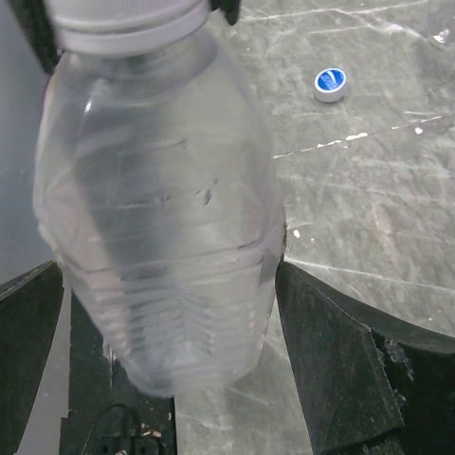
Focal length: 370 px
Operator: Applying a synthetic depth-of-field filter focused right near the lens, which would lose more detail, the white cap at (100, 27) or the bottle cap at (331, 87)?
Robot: the bottle cap
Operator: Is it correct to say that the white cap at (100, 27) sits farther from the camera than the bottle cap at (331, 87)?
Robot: no
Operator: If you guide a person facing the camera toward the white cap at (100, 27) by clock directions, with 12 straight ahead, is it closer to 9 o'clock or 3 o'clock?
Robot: 3 o'clock
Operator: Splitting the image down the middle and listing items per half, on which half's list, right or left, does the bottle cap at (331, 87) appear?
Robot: right
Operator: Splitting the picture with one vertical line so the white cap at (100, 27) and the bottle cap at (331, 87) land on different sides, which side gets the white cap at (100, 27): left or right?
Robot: left
